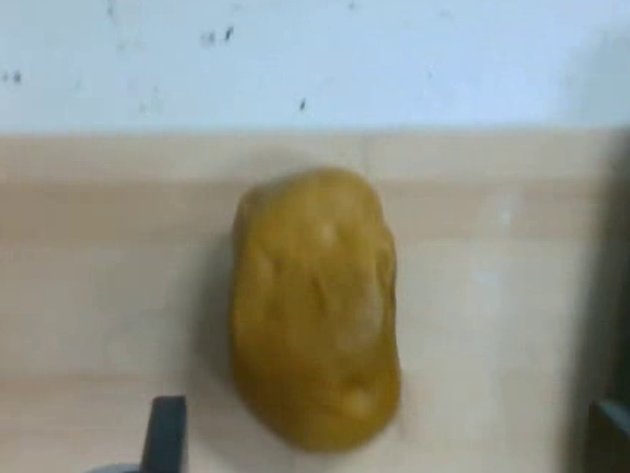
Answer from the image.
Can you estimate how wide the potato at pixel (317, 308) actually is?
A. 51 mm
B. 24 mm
A
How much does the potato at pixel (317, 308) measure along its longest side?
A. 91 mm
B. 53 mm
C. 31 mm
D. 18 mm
A
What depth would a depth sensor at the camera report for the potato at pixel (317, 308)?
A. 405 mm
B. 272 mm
B
